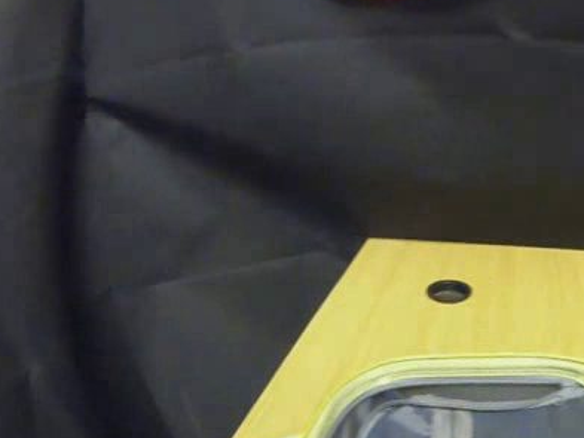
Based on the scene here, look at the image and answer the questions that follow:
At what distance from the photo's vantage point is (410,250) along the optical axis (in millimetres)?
698

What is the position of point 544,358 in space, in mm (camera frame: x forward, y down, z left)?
(330, 128, -203)

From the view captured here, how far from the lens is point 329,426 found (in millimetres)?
318

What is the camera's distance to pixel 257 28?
58.1 cm

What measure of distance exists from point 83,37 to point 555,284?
2.711ft

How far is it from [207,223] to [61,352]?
1.238ft

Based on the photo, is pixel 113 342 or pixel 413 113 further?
pixel 113 342

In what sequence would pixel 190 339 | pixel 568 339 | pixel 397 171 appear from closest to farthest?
pixel 568 339, pixel 397 171, pixel 190 339

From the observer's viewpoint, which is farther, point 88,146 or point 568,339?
point 88,146

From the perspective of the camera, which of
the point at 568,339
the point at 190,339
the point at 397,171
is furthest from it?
the point at 190,339

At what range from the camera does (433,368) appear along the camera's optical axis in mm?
355

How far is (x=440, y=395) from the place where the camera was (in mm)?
346

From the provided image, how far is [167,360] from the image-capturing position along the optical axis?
882 millimetres

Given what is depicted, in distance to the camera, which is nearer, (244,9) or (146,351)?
(244,9)

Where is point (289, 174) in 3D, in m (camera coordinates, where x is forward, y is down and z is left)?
(0.690, -0.073, 0.006)

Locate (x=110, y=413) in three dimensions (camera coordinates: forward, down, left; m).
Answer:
(0.827, 0.409, 0.384)

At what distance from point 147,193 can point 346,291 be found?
0.398 metres

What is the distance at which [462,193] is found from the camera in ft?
1.996

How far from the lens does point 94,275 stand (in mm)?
824

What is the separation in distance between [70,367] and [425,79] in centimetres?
78.4

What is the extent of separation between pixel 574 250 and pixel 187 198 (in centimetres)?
60.9

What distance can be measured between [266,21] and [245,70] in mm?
82

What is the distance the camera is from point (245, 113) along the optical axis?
25.86 inches
